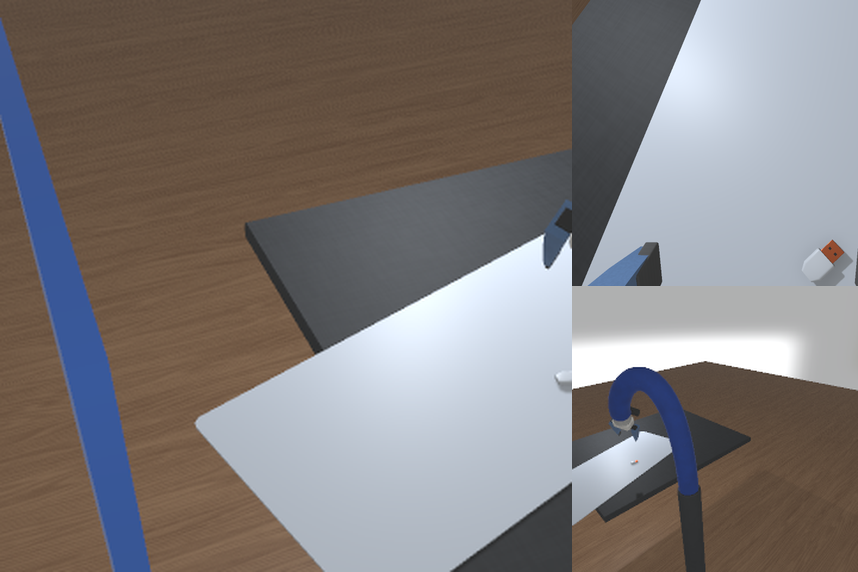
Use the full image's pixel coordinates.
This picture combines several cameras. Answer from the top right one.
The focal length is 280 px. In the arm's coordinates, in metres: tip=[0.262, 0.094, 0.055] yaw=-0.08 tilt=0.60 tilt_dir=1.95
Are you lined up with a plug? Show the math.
Plug: at (821, 261)
Where the gripper would land, going straight down: (805, 244)
Offset right in the picture ≈ 0.013 m
Offset up in the picture ≈ -0.012 m
Picture right, in the arm's axes = (cos(yaw), sin(yaw)) = (cos(-0.08), sin(-0.08)) = (0.997, -0.080)
Picture up, in the arm's axes = (-sin(yaw), cos(yaw)) = (0.080, 0.997)
Move = offset right * picture right + offset up * picture up = 0.013 * (0.997, -0.080) + (-0.012) * (0.080, 0.997) = (0.012, -0.013) m
Target = tip + move = (0.262, 0.094) + (0.012, -0.013) = (0.274, 0.081) m
Distance to move = sqrt(0.012^2 + (-0.013)^2) = 0.018 m
Lined up (within 0.02 m)? 0.018 < 0.02, so yes
